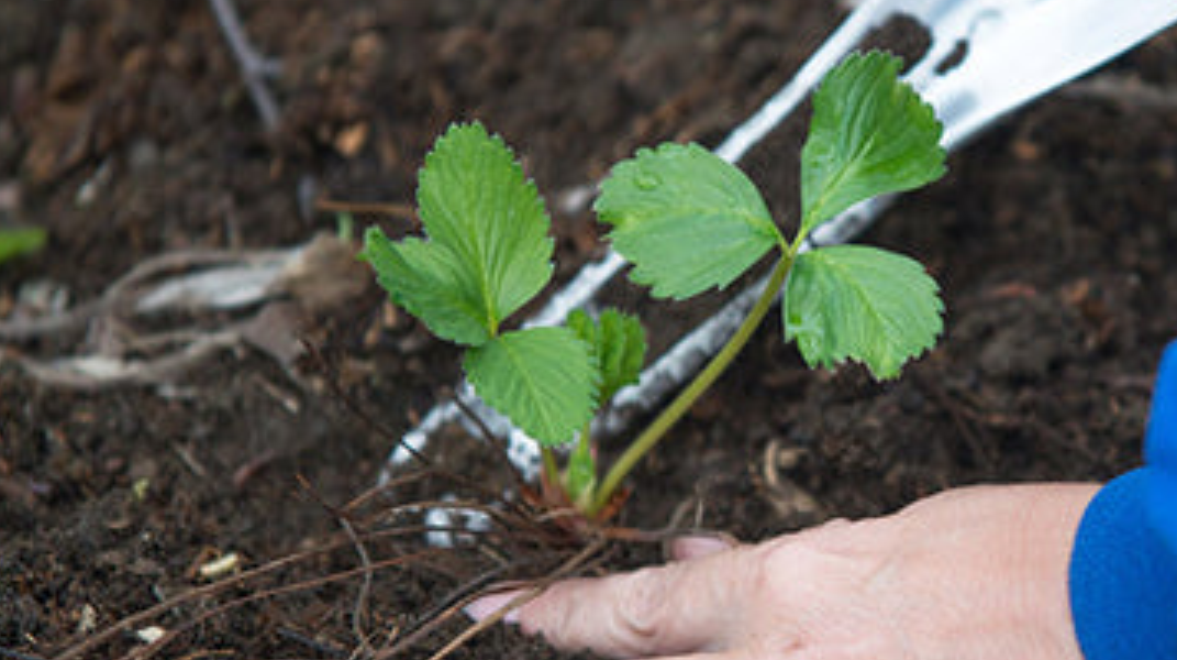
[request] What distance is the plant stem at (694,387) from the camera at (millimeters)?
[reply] Looks like 535 mm.
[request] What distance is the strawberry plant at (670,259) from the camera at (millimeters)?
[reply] Looks like 502 mm.
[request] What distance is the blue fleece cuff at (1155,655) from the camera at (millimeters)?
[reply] Looks like 480 mm.
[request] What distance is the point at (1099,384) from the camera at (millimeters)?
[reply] Looks like 585 mm.
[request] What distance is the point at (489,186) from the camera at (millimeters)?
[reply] Looks like 508 mm.
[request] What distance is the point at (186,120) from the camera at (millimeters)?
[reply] Looks like 656 mm.
